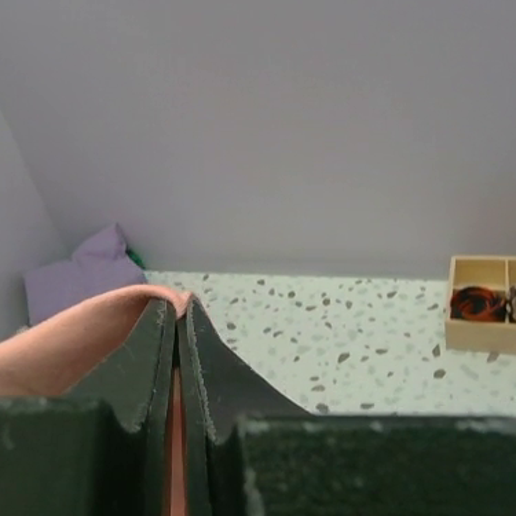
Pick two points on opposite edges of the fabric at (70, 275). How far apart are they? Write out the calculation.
Physical span ≈ 23.5 cm
Opposite edges: (26, 293), (126, 254)
Span in pixels = √((126 − 26)² + (293 − 254)²) = 107 px
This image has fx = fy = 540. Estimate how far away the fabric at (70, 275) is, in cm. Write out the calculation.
Depth = focal length × physical span / span in pixels = 540 × 23.5 / 107 = 118.6 cm
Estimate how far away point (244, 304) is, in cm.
103.3
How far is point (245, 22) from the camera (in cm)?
84.2
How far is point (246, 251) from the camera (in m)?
1.114
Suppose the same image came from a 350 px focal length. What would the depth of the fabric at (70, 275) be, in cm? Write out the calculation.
Depth = focal length × physical span / span in pixels = 350 × 23.5 / 107 = 76.9 cm
